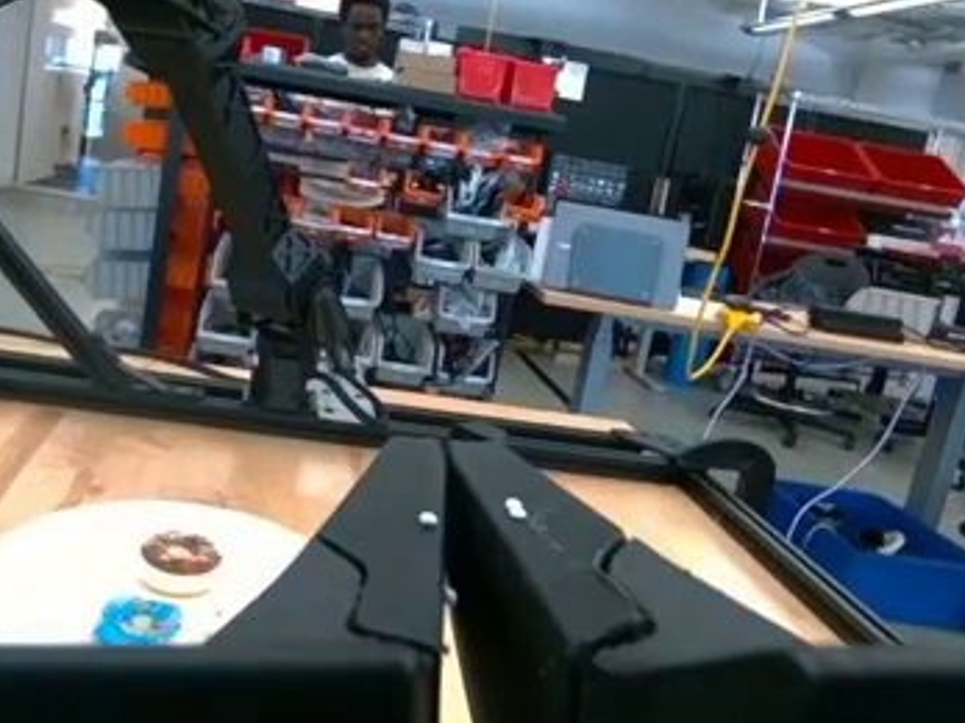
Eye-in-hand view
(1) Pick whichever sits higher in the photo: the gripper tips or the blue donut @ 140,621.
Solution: The gripper tips are higher in the photo.
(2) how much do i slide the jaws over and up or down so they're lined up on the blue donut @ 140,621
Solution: Shift it 11.3 centimetres to the left and 23.3 centimetres down.
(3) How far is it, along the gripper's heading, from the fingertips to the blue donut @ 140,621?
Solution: Something like 24.8 centimetres.
